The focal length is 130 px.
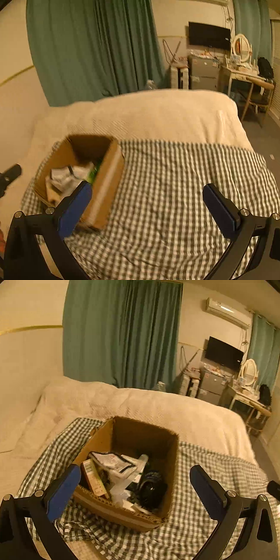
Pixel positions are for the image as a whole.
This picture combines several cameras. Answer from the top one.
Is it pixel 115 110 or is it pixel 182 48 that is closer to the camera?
pixel 115 110

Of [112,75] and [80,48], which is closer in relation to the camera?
[80,48]

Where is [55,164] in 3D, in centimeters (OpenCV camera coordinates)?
(-29.1, 8.3, 38.5)

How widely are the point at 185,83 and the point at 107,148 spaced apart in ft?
4.78

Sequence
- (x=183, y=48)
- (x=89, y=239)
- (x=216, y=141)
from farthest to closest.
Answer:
(x=183, y=48) > (x=216, y=141) > (x=89, y=239)

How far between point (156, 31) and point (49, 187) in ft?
6.43

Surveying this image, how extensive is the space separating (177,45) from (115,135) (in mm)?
1625

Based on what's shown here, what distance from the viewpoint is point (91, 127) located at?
61.5cm

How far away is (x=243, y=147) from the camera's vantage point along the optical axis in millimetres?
390

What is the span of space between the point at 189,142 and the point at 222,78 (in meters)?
1.49

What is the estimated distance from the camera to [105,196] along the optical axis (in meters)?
0.30

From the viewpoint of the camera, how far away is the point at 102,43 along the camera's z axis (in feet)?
4.62

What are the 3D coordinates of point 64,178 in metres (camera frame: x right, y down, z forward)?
(-0.214, 0.105, 0.319)

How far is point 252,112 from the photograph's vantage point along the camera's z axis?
1.33m

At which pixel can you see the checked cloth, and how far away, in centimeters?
(180, 183), 37.1 centimeters

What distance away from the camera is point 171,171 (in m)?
0.40

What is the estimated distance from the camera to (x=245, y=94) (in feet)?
3.47

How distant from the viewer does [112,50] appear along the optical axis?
59.53 inches
